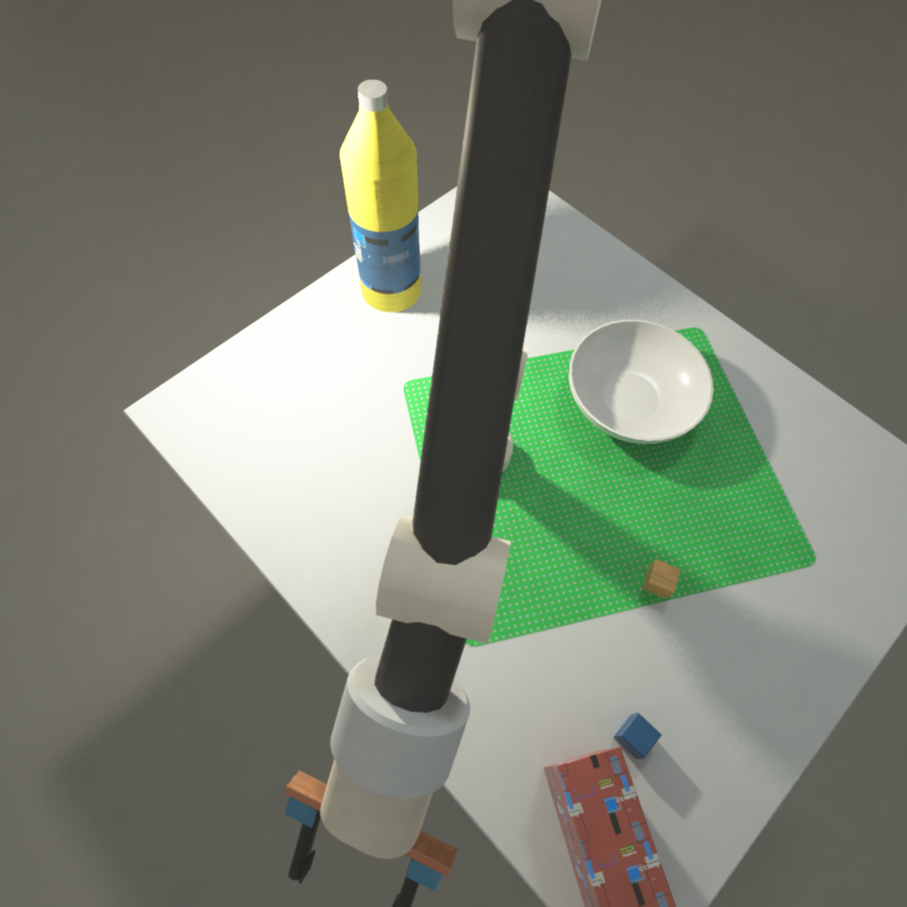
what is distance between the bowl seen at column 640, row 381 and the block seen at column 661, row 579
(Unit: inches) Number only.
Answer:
11.2
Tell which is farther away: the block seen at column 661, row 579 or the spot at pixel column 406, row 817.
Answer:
block seen at column 661, row 579
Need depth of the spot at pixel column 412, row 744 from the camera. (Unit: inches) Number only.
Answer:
13.4
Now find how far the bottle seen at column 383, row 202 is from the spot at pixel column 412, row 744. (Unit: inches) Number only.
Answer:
24.2
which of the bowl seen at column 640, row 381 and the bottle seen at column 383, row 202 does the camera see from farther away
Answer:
bowl
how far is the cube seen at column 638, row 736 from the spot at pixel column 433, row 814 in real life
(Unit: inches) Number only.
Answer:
36.5
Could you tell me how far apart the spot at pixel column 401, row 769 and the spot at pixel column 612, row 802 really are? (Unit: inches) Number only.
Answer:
13.1
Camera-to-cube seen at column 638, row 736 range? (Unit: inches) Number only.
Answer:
26.2
